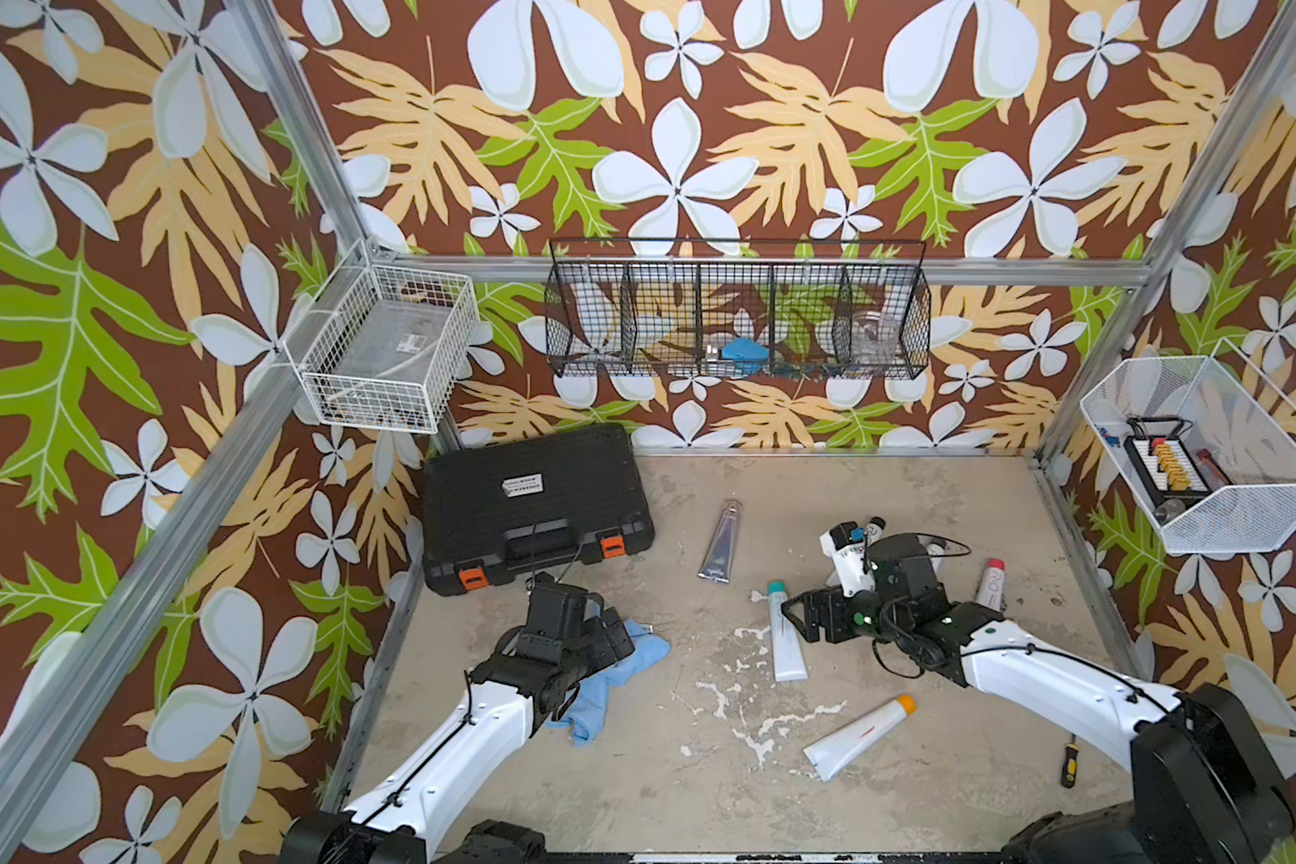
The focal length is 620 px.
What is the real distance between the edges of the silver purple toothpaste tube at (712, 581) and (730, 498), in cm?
15.8
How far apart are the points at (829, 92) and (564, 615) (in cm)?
71.9
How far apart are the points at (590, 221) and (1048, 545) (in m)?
0.94
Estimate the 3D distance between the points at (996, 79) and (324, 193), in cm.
89.4
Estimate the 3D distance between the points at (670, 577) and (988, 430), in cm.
71.2
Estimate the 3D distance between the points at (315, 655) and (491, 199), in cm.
67.8
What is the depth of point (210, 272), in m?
0.67
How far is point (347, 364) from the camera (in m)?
0.84
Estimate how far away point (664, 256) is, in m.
0.94
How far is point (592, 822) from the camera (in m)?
0.81
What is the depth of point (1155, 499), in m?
0.81
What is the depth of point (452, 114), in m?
0.80
